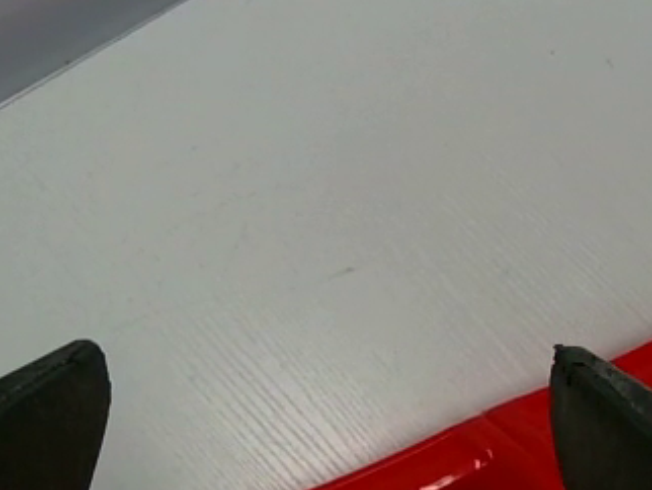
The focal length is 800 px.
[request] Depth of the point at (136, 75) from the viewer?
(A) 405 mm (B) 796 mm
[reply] A
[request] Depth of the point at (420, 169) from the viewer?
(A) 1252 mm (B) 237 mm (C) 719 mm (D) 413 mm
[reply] D
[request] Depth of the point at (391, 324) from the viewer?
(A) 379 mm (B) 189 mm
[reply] A
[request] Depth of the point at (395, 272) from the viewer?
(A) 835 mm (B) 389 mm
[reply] B
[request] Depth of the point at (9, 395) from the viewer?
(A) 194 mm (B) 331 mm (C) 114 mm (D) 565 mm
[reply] C
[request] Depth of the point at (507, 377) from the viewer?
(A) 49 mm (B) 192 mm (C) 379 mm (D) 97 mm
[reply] C
